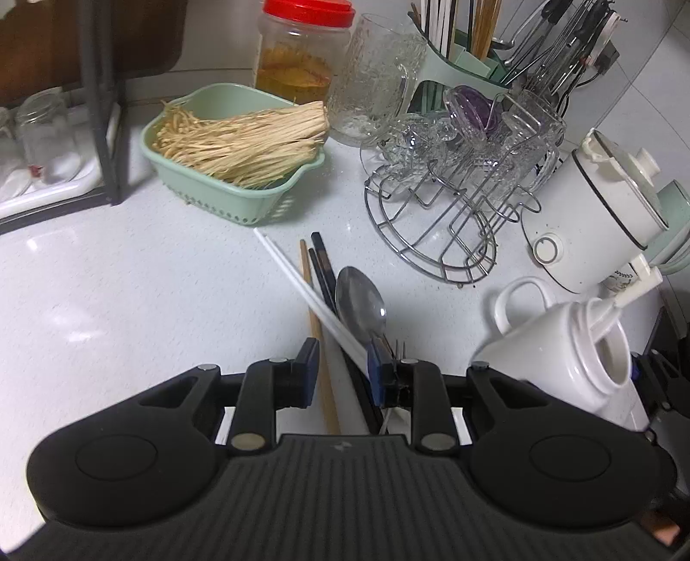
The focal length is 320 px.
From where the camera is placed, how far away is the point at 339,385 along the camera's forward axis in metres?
0.218

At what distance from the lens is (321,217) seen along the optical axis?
29.1 centimetres

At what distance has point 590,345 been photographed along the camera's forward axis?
150 mm

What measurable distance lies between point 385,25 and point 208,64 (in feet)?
0.691

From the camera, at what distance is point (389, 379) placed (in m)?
0.105

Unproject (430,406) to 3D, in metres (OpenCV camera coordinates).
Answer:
(0.022, 0.032, 0.075)

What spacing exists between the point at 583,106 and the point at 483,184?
653 millimetres

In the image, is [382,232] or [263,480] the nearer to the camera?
[263,480]

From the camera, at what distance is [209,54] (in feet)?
0.930

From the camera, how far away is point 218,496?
0.043 meters

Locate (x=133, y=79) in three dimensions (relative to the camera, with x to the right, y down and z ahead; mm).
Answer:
(-243, -229, 259)

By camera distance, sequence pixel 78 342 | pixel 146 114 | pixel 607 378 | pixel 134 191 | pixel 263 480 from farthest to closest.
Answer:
pixel 146 114 → pixel 134 191 → pixel 78 342 → pixel 607 378 → pixel 263 480

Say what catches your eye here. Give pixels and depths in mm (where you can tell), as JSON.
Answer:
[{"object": "red-lidded jar", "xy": [302, 52], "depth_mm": 243}, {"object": "dish rack", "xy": [103, 108]}, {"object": "metal spoon", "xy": [360, 302], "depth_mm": 234}, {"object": "wooden chopstick", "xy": [325, 381]}]

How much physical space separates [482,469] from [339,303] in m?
0.188

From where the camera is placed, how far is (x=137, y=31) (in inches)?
6.57

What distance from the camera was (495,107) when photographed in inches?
10.27

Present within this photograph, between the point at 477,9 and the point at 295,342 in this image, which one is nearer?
the point at 295,342

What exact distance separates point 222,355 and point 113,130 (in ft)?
0.824
